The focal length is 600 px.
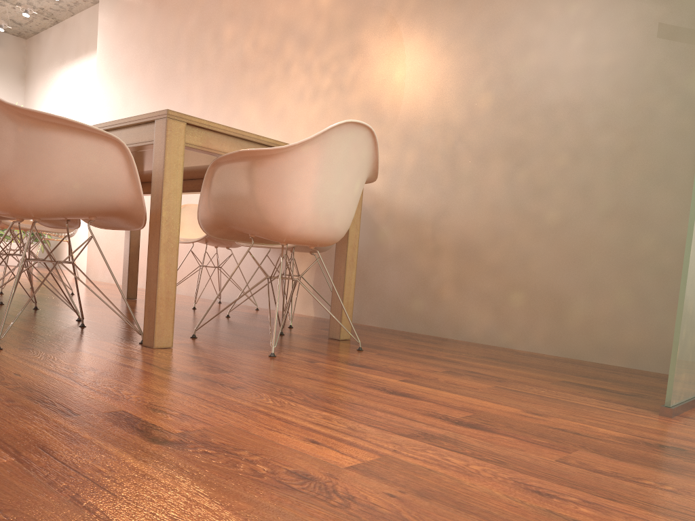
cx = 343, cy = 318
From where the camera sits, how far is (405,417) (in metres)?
1.38

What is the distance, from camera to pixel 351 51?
375 cm

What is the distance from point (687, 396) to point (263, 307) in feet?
9.93

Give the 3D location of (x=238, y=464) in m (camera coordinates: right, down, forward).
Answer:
(-0.17, 0.24, 0.97)

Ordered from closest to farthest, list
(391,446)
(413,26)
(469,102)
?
(391,446) < (469,102) < (413,26)

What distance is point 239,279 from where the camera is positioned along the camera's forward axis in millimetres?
4513

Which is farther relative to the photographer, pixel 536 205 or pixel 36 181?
pixel 536 205

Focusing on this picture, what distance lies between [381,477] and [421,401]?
622 millimetres

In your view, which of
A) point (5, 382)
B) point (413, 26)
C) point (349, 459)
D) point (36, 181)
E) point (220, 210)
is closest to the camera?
point (349, 459)

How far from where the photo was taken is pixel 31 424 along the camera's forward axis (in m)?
1.09

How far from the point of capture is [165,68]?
519 cm

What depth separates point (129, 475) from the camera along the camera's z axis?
2.89 ft

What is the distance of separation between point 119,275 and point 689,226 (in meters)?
5.17

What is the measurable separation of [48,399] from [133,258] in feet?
9.84

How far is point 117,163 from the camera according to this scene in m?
1.98

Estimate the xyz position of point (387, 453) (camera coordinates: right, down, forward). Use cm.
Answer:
(8, 25, 110)

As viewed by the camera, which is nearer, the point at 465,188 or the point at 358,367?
the point at 358,367

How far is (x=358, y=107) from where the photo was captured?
146 inches

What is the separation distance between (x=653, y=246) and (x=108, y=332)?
2311 millimetres

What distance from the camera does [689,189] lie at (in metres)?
2.49

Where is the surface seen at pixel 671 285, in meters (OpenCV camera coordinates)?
(1.39, -0.14, 2.54)

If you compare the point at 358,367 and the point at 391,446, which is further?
the point at 358,367

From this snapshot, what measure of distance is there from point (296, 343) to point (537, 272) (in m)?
1.26
